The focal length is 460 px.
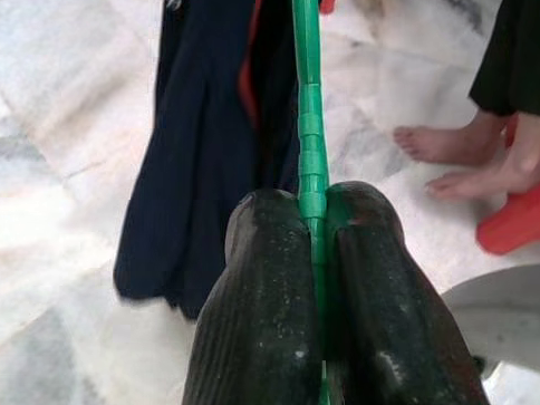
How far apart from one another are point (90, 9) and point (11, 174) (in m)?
0.446

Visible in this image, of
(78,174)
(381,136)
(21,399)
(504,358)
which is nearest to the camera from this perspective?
(504,358)

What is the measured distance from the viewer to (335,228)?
7.9 cm

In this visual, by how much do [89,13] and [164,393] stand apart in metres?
0.835

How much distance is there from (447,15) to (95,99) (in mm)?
1031

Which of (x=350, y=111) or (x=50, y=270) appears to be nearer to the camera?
(x=50, y=270)

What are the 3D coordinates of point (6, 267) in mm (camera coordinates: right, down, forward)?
(-451, 110, 774)

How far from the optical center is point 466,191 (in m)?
0.906

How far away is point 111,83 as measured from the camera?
0.958 metres

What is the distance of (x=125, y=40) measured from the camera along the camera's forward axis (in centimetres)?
101.0

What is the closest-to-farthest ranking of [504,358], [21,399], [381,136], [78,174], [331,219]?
[331,219], [504,358], [21,399], [78,174], [381,136]

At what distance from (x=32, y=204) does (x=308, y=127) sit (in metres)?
0.855

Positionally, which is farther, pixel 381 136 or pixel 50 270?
pixel 381 136

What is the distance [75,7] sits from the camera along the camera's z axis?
3.358 feet

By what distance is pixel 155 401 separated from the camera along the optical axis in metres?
0.740

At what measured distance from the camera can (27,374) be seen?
2.359ft

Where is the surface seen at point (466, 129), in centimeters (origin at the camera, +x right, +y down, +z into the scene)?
(44.8, -16.5, 100.0)

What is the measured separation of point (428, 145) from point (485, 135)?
123 mm

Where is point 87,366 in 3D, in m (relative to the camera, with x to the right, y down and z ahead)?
(-0.295, 0.265, 0.741)

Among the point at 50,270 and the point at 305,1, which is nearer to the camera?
the point at 305,1

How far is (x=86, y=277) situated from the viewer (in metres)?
0.794

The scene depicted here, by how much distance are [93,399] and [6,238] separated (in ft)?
1.042

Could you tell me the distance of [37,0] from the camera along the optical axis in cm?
101.1
